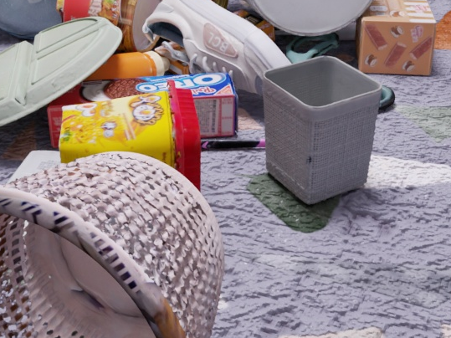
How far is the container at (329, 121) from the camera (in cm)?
76.0
